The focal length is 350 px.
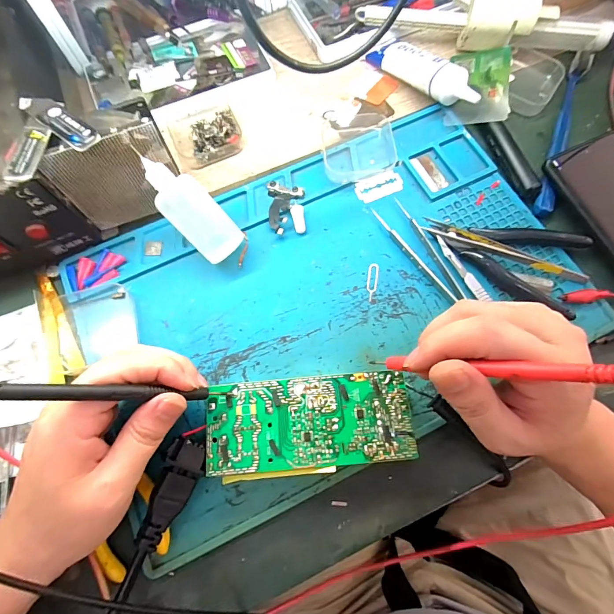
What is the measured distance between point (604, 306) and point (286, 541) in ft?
0.958

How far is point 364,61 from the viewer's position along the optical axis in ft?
1.206

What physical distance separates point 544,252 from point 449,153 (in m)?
0.120

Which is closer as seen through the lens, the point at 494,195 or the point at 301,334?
the point at 301,334

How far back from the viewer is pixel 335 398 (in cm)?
23.4

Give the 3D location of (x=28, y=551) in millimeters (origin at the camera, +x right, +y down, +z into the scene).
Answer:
(-135, 118, 169)

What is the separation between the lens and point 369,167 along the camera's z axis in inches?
12.43

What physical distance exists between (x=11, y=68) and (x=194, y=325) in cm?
23.4

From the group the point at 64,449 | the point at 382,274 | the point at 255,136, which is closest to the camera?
the point at 64,449

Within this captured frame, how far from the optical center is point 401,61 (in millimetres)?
340

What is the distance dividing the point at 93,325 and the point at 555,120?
0.449 metres

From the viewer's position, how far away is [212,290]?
0.286m

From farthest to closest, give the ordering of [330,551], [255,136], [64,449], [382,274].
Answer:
[255,136], [382,274], [330,551], [64,449]

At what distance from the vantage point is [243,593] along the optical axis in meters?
0.225

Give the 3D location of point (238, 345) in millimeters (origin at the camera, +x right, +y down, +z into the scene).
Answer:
(-53, 30, 271)

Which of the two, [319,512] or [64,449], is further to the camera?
[319,512]

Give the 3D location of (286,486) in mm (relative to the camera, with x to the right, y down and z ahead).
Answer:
(-14, 123, 238)

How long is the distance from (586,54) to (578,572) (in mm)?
548

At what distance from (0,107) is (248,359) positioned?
0.244 meters

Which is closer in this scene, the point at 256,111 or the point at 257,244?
the point at 257,244

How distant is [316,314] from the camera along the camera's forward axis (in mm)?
277

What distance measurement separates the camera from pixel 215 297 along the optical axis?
284 millimetres

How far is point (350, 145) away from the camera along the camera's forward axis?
32.2cm
